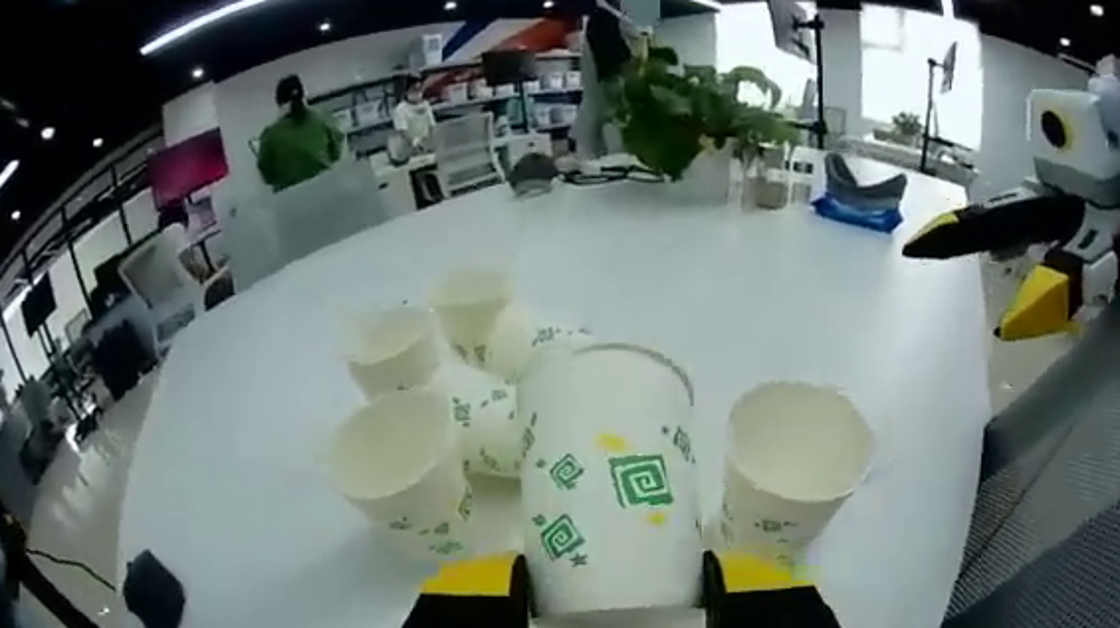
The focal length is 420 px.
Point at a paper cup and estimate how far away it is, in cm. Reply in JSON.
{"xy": [611, 468], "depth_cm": 10.8}
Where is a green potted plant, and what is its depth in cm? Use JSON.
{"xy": [672, 111], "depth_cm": 63.0}
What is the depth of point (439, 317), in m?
0.302
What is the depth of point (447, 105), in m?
4.332
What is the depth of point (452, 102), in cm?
443.9
